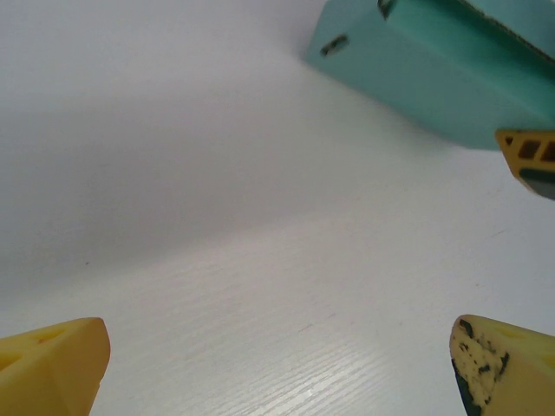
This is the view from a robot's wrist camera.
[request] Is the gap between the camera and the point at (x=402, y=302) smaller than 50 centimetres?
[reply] Yes.
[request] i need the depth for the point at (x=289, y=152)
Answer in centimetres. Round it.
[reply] 22
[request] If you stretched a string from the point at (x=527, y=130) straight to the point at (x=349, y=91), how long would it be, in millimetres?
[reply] 111
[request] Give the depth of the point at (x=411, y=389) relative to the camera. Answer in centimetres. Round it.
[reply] 23
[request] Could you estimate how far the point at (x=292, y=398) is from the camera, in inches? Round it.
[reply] 8
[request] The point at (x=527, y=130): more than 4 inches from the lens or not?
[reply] Yes.
